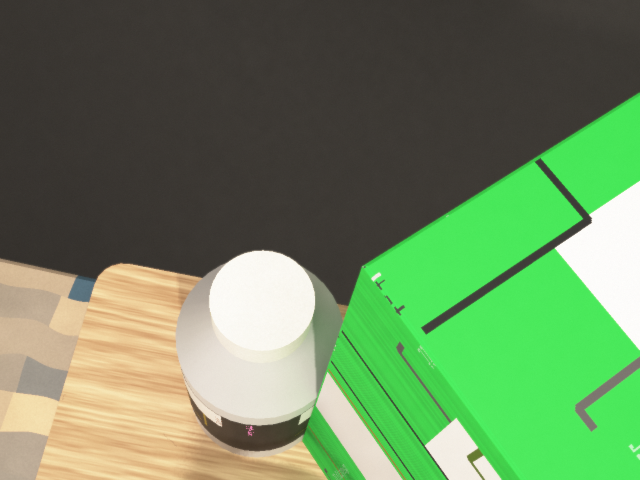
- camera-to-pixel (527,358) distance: 153 millimeters
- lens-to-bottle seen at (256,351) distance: 233 millimeters
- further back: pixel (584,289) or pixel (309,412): pixel (309,412)
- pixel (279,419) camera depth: 264 millimeters
